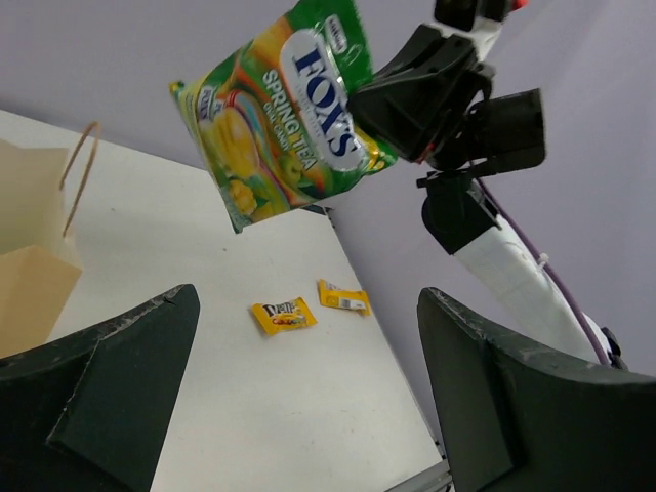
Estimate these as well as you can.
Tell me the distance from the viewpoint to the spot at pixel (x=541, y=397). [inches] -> Approx. 2.6 inches.
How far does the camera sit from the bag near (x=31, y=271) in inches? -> Approx. 12.3 inches.
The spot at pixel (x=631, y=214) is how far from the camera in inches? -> Approx. 27.5 inches.
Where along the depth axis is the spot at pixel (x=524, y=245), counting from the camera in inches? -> Approx. 16.3 inches.
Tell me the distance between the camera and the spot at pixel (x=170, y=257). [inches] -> Approx. 26.6 inches.
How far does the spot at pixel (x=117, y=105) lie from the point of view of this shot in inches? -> Approx. 27.7 inches.
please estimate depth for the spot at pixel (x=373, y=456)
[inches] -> Approx. 27.9 inches.
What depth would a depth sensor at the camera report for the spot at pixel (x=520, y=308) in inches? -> Approx. 16.4 inches.
